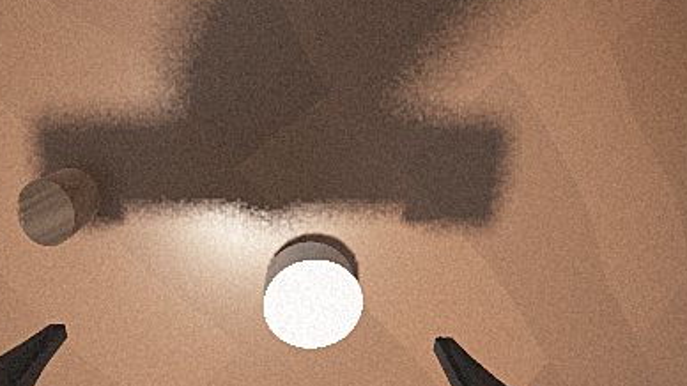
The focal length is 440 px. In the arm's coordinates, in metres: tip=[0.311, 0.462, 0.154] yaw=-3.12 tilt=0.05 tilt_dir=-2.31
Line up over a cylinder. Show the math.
Cylinder: at (310, 294)
Where the gripper would land: (253, 251)
Gap right in the picture ~ 0.023 m
Gap up in the picture ~ -0.009 m
Picture right, in the arm's axes = (cos(yaw), sin(yaw)) = (cos(-3.12), sin(-3.12)) = (-1.000, -0.022)
Picture up, in the arm's axes = (-sin(yaw), cos(yaw)) = (0.022, -1.000)
Move = gap right * picture right + gap up * picture up = 0.023 * (-1.000, -0.022) + (-0.009) * (0.022, -1.000) = (-0.023, 0.008) m
New position = tip + move = (0.311, 0.462) + (-0.023, 0.008) = (0.288, 0.470) m
Distance to move = sqrt((-0.023)**2 + 0.008**2) = 0.024 m
Lined up to begin with (within 0.02 m)? 0.024 >= 0.02, so no
